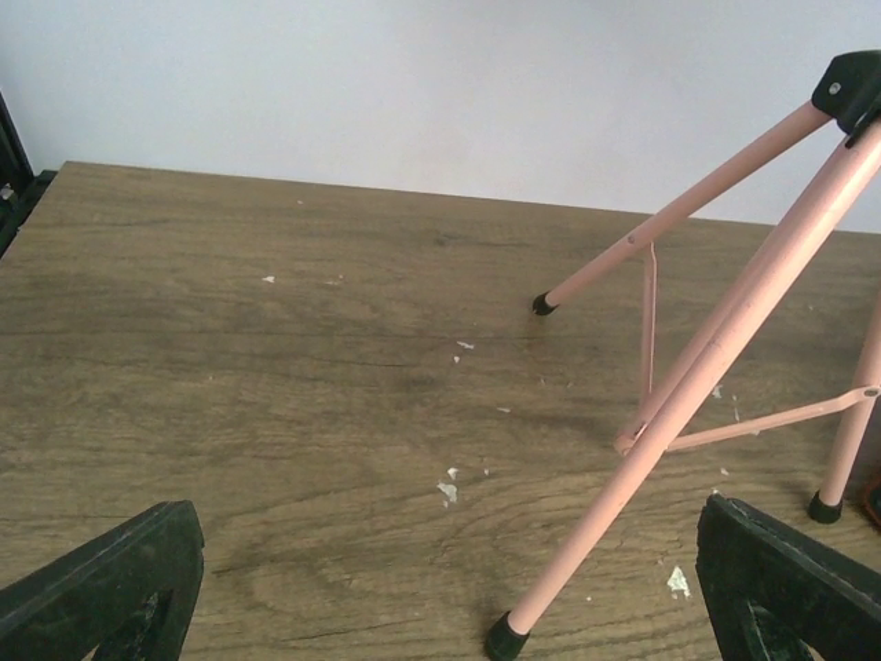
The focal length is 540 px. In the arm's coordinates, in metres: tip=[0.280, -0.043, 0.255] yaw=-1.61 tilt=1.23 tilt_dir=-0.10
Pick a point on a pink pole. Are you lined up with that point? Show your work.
Pink pole: at (828, 198)
Where the gripper would land, going straight down: below the picture
Error right in the picture: about 0.149 m
Error up in the picture: about 0.142 m
Picture right, in the arm's axes = (cos(yaw), sin(yaw)) = (cos(-1.61), sin(-1.61)) = (-0.039, -0.999)
Picture up, in the arm's axes = (-sin(yaw), cos(yaw)) = (0.999, -0.039)
Move = error right * picture right + error up * picture up = 0.149 * (-0.039, -0.999) + 0.142 * (0.999, -0.039) = (0.136, -0.154) m
Target = tip + move = (0.280, -0.043) + (0.136, -0.154) = (0.416, -0.197) m
Distance to move = sqrt(0.136^2 + (-0.154)^2) = 0.205 m
Lined up (within 0.02 m)? 0.205 >= 0.02, so no
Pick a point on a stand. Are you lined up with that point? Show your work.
Stand: at (845, 97)
Where the gripper would land, going straight down: below the picture
Error right in the picture: about 0.154 m
Error up in the picture: about 0.174 m
Picture right, in the arm's axes = (cos(yaw), sin(yaw)) = (cos(-1.61), sin(-1.61)) = (-0.039, -0.999)
Picture up, in the arm's axes = (-sin(yaw), cos(yaw)) = (0.999, -0.039)
Move = error right * picture right + error up * picture up = 0.154 * (-0.039, -0.999) + 0.174 * (0.999, -0.039) = (0.168, -0.161) m
Target = tip + move = (0.280, -0.043) + (0.168, -0.161) = (0.448, -0.204) m
Distance to move = sqrt(0.168^2 + (-0.161)^2) = 0.233 m
Lined up (within 0.02 m)? 0.233 >= 0.02, so no
